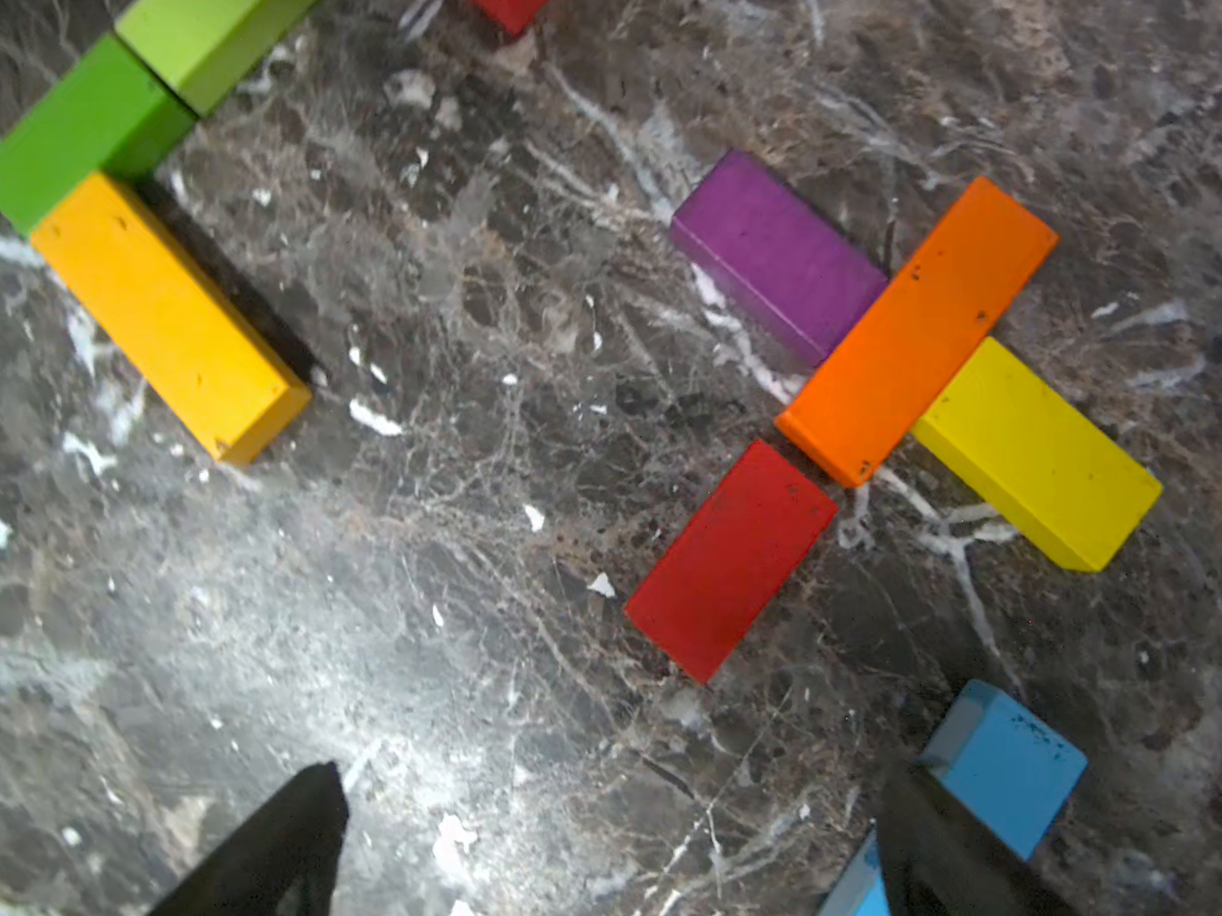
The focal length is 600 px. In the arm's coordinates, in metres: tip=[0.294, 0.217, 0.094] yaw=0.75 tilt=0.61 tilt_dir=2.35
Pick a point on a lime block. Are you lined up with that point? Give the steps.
Lime block: pixel (224, 4)
Spot straight below the gripper: (608, 680)
Gap right in the image: about -0.121 m
Gap up in the image: about 0.192 m
Image right, in the arm's axes = (cos(yaw), sin(yaw)) = (cos(0.75), sin(0.75)) = (0.732, 0.682)
Image up, in the arm's axes = (-sin(yaw), cos(yaw)) = (-0.682, 0.732)
Move = gap right * image right + gap up * image up = -0.121 * (0.732, 0.682) + 0.192 * (-0.682, 0.732) = (-0.220, 0.058) m
Goal = tip + move = (0.294, 0.217) + (-0.220, 0.058) = (0.074, 0.275) m
Length of the move = sqrt((-0.220)^2 + 0.058^2) = 0.228 m
Lined up (within 0.02 m)? 0.228 >= 0.02, so no
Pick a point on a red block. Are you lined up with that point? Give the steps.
Red block: pixel (727, 560)
Spot straight below the gripper: (608, 680)
Gap right in the image: about 0.034 m
Gap up in the image: about 0.033 m
Image right, in the arm's axes = (cos(yaw), sin(yaw)) = (cos(0.75), sin(0.75)) = (0.732, 0.682)
Image up, in the arm's axes = (-sin(yaw), cos(yaw)) = (-0.682, 0.732)
Move = gap right * image right + gap up * image up = 0.034 * (0.732, 0.682) + 0.033 * (-0.682, 0.732) = (0.002, 0.047) m
Goal = tip + move = (0.294, 0.217) + (0.002, 0.047) = (0.296, 0.264) m
Length of the move = sqrt(0.002^2 + 0.047^2) = 0.047 m
Lined up (within 0.02 m)? 0.047 >= 0.02, so no
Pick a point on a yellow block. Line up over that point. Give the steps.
Yellow block: pixel (1037, 449)
Spot straight below the gripper: (608, 680)
Gap right in the image: about 0.119 m
Gap up in the image: about 0.062 m
Image right, in the arm's axes = (cos(yaw), sin(yaw)) = (cos(0.75), sin(0.75)) = (0.732, 0.682)
Image up, in the arm's axes = (-sin(yaw), cos(yaw)) = (-0.682, 0.732)
Move = gap right * image right + gap up * image up = 0.119 * (0.732, 0.682) + 0.062 * (-0.682, 0.732) = (0.045, 0.127) m
Goal = tip + move = (0.294, 0.217) + (0.045, 0.127) = (0.339, 0.344) m
Length of the move = sqrt(0.045^2 + 0.127^2) = 0.135 m
Lined up to begin with (within 0.02 m)? 0.135 >= 0.02, so no
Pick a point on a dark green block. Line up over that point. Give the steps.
Dark green block: pixel (83, 124)
Spot straight below the gripper: (608, 680)
Gap right in the image: about -0.163 m
Gap up in the image: about 0.156 m
Image right, in the arm's axes = (cos(yaw), sin(yaw)) = (cos(0.75), sin(0.75)) = (0.732, 0.682)
Image up, in the arm's axes = (-sin(yaw), cos(yaw)) = (-0.682, 0.732)
Move = gap right * image right + gap up * image up = -0.163 * (0.732, 0.682) + 0.156 * (-0.682, 0.732) = (-0.226, 0.003) m
Goal = tip + move = (0.294, 0.217) + (-0.226, 0.003) = (0.068, 0.220) m
Length of the move = sqrt((-0.226)^2 + 0.003^2) = 0.226 m
Lined up to begin with (within 0.02 m)? 0.226 >= 0.02, so no
